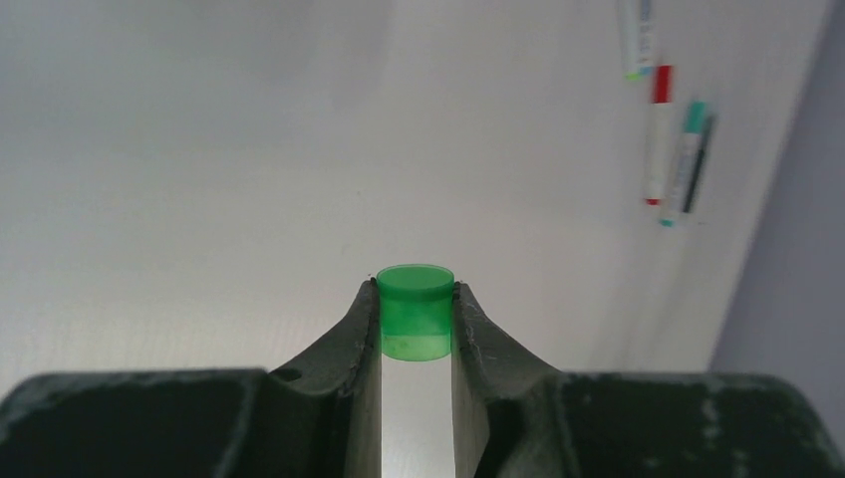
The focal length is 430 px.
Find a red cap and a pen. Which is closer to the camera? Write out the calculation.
Red cap: pixel (664, 70), depth ≈ 35.8 cm
Pen: pixel (691, 139), depth ≈ 41.4 cm
Comparison: 35.8 < 41.4
Answer: red cap
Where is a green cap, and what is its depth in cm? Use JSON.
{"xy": [415, 284], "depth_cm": 13.0}
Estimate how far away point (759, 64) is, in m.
0.473
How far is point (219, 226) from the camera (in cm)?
19.5
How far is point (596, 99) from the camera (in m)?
0.326
